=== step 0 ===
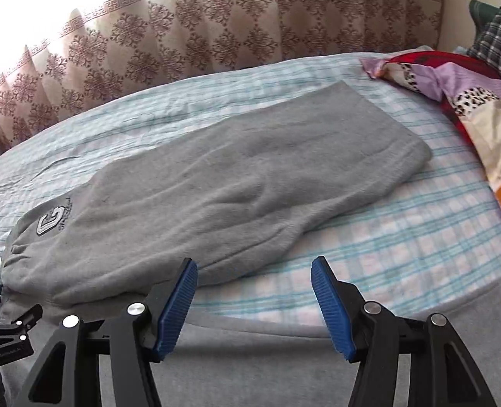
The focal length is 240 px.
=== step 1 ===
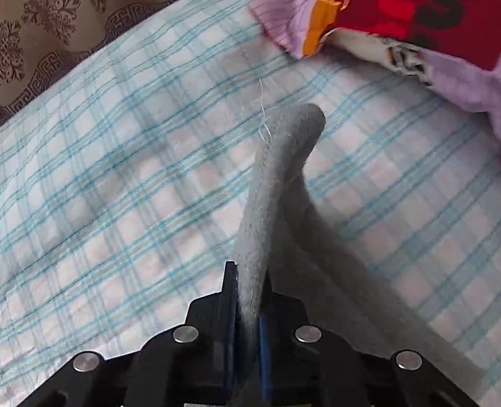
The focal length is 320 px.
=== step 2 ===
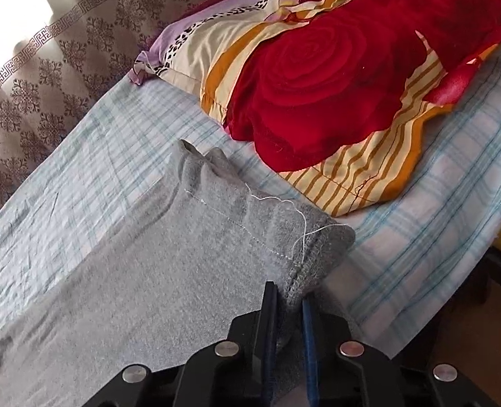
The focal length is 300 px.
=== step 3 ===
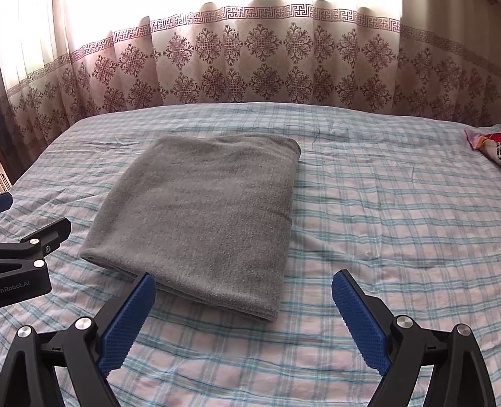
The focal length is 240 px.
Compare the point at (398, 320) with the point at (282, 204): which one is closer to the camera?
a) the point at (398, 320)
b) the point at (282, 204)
a)
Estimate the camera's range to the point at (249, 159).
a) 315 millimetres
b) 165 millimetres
a)
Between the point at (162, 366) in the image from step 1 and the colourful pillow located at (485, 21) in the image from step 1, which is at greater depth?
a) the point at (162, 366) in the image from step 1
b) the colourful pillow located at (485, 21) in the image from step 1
b)
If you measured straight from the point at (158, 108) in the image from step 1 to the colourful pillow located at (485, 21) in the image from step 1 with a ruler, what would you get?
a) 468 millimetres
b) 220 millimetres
b)
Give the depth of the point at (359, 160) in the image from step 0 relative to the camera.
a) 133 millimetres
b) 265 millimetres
b)
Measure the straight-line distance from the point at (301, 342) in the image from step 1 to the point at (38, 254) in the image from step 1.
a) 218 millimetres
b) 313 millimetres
a)
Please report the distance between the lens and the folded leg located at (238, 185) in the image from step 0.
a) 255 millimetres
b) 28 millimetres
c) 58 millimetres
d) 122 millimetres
a)
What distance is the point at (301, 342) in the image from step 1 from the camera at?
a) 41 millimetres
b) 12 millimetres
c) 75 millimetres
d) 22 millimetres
c)
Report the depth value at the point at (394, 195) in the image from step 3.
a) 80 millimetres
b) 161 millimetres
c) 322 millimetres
c)
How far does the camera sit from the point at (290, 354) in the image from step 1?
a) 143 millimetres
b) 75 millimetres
b)
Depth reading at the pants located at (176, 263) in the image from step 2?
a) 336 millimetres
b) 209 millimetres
b)
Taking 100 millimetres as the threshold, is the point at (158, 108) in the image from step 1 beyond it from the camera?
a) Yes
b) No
a)
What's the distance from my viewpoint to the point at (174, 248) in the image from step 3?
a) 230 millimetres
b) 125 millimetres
a)
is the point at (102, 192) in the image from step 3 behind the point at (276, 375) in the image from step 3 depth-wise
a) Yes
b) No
a)
